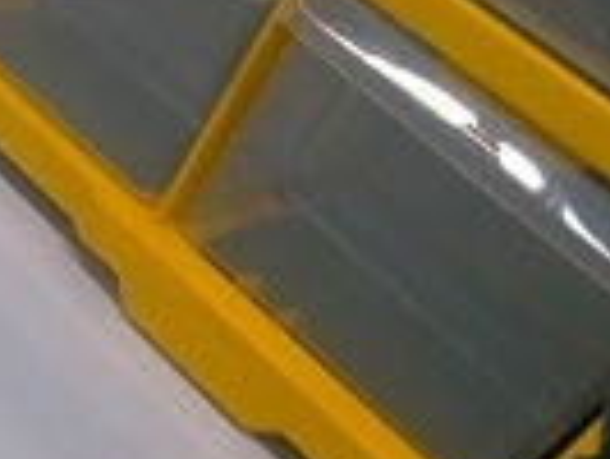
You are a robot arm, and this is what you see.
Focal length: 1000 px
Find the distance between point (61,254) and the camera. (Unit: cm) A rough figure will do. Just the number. 29
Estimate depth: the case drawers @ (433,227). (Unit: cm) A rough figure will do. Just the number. 25
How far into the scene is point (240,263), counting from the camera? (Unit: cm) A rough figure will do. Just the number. 28
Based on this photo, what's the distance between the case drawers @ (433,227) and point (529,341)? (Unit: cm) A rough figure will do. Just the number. 3
